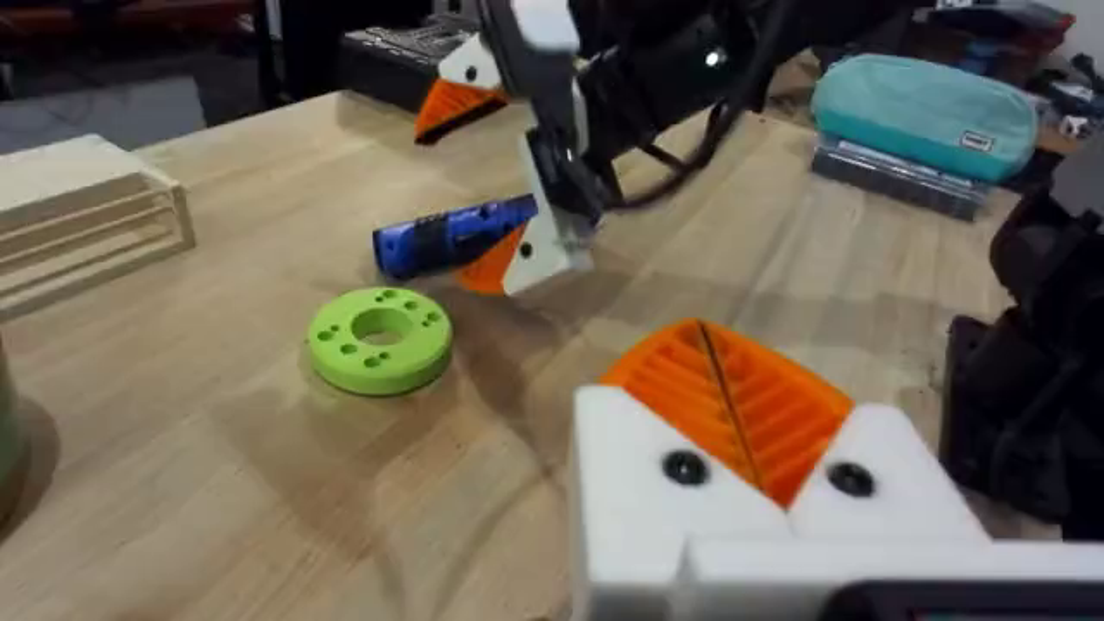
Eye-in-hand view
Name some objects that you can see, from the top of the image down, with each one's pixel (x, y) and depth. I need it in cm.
1. teal pencil case: [949, 119], 71.1 cm
2. wooden box: [78, 214], 41.8 cm
3. blue tool: [456, 238], 47.3 cm
4. green round disc: [370, 340], 41.4 cm

